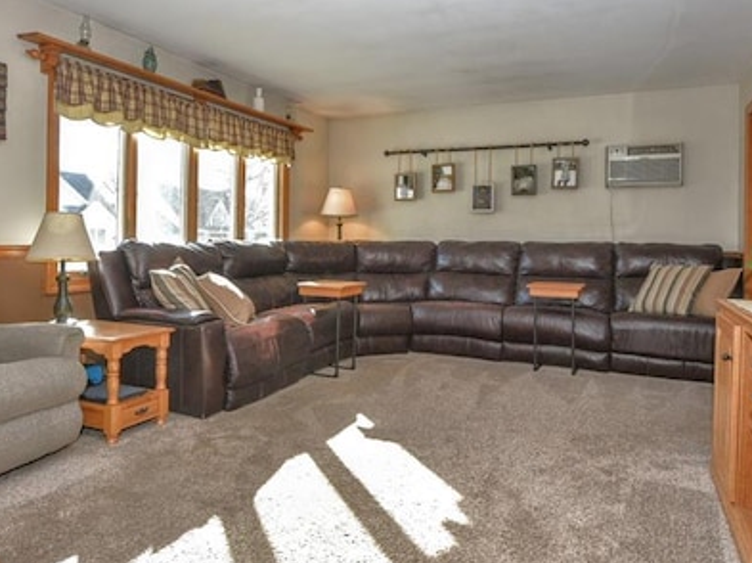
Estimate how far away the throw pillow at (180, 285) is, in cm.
339.7
